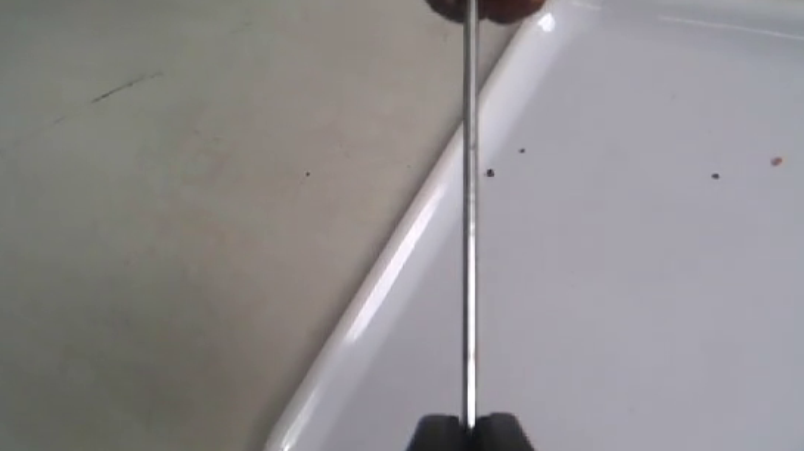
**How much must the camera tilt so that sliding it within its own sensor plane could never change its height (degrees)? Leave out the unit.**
42

